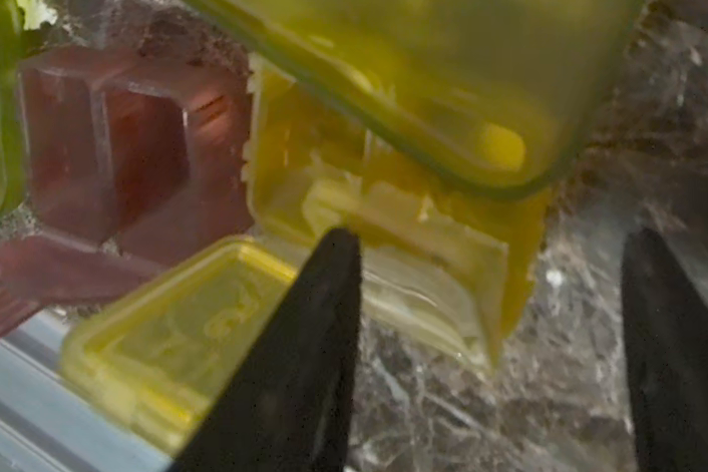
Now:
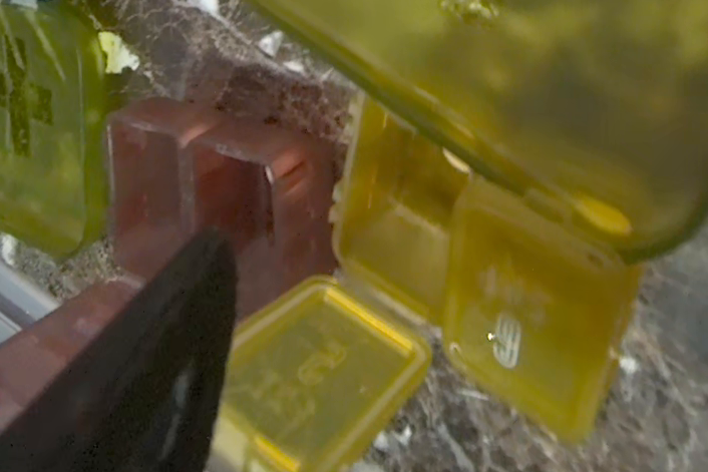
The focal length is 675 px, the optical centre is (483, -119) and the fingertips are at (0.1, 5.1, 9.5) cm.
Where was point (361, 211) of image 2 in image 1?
[275, 168]
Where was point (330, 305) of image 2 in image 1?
[244, 261]
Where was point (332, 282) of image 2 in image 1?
[247, 240]
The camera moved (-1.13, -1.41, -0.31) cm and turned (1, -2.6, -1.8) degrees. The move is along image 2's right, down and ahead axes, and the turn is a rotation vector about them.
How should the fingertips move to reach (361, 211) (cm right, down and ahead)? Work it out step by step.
In image 1: (275, 168)
Lens distortion: small
With the camera's turn undone = (275, 168) rotated by (-1, 2.6, 1.8) degrees = (298, 172)
Parallax in x = 298 - 361 = -63 px
Pixels from centre = 298 - 483 = -185 px
Depth = (focal length · move right - pixels from centre · move ahead) / parallax = (675 · (-1.13) - (-185) · (-0.31)) / (-63) = (-762.75 - 57.35) / (-63) = -820.1 / (-63) = 13.0 cm
Right of the camera ≈ -2.3 cm
Down from the camera ≈ 5.9 cm
Offset = (right, down, depth) - fingertips = (-2.3, 5.9, 13.0) - (0.1, 5.1, 9.5) = (-2.4, 0.8, 3.5) cm
If I closed now, would that point be between the fingertips? no
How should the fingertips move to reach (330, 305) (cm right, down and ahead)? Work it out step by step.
In image 1: (244, 261)
Lens distortion: small
With the camera's turn undone = (244, 261) rotated by (-1, 2.6, 1.8) degrees = (264, 263)
Parallax in x = 264 - 330 = -66 px
Pixels from centre = 264 - 483 = -219 px
Depth = (focal length · move right - pixels from centre · move ahead) / parallax = (675 · (-1.13) - (-219) · (-0.31)) / (-66) = (-762.75 - 67.89) / (-66) = -830.64 / (-66) = 12.6 cm
Right of the camera ≈ -2.9 cm
Down from the camera ≈ 7.4 cm
Offset = (right, down, depth) - fingertips = (-2.9, 7.4, 12.6) - (0.1, 5.1, 9.5) = (-3.0, 2.3, 3.1) cm
If I closed now, would that point be between the fingertips? no
